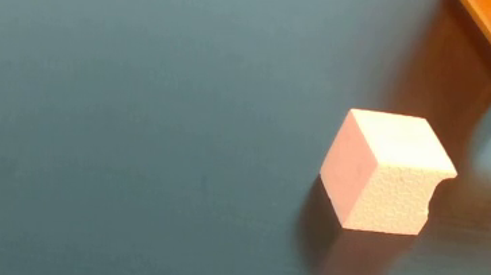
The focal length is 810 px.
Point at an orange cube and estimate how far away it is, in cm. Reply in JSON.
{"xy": [387, 162], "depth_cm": 33.2}
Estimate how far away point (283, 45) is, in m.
0.471
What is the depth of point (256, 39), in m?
0.467
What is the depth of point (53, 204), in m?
0.318
